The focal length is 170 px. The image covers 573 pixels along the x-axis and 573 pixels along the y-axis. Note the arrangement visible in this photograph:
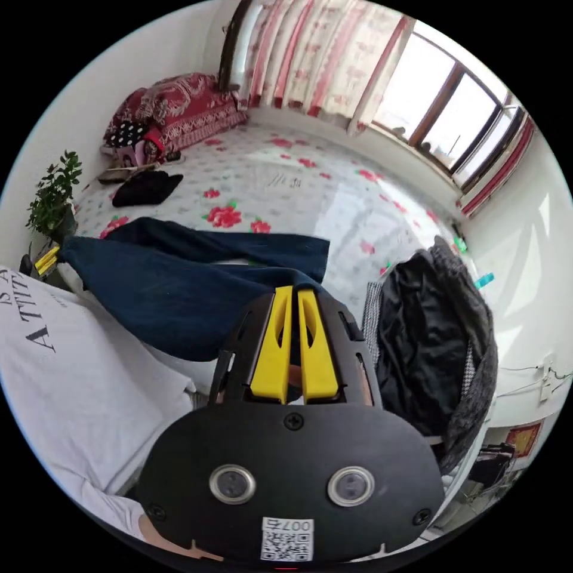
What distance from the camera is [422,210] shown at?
4.584 feet

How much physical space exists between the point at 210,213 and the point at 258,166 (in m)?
0.604

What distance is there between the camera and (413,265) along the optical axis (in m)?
0.666

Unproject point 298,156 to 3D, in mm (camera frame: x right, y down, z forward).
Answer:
(85, -1202, 1192)

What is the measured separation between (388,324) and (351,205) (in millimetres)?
816

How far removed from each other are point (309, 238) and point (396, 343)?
594mm

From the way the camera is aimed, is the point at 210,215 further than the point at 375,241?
No

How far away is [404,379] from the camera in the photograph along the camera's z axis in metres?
0.478

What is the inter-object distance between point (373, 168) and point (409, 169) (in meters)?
0.530

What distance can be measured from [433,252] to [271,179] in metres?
1.029

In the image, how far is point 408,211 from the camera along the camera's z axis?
1.235 m

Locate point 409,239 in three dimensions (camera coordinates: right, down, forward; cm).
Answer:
(89.5, -39.2, 101.3)

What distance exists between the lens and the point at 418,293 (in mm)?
593

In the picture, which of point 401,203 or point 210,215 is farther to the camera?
point 401,203

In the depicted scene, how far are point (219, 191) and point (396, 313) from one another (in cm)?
110.5

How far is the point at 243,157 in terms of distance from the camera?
3.379 feet

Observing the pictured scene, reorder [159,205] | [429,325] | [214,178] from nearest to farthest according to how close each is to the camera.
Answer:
[429,325] < [159,205] < [214,178]

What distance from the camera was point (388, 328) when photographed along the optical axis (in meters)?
0.608

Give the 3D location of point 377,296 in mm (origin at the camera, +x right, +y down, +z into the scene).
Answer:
(405, 20, 696)

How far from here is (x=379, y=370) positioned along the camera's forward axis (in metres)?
0.513

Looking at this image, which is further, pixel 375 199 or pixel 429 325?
pixel 375 199

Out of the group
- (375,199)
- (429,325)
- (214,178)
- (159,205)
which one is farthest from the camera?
(375,199)

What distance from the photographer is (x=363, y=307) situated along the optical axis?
674 mm
